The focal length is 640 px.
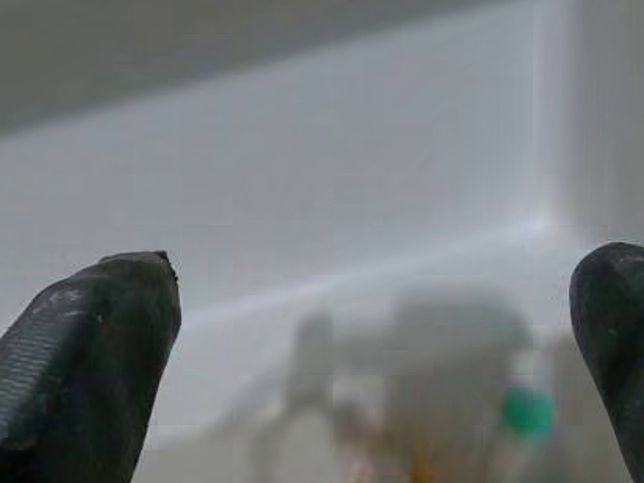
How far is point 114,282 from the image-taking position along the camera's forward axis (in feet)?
0.276

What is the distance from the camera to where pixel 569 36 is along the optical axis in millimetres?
297

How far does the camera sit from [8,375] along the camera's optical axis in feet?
0.215

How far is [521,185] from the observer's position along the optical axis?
0.345m

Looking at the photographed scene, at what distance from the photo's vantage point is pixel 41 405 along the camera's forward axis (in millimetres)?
62

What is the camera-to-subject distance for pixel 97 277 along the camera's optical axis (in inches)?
3.35

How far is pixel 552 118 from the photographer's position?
1.062 feet

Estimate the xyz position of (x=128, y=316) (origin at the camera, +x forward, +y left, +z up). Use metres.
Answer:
(0.082, 0.025, -0.010)

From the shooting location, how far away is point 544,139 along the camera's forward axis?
332 mm

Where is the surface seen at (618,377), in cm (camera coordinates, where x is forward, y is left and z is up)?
(8.8, -4.1, -1.9)

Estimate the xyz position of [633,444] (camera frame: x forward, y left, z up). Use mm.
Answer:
(84, -42, -27)

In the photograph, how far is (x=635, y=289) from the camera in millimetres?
85
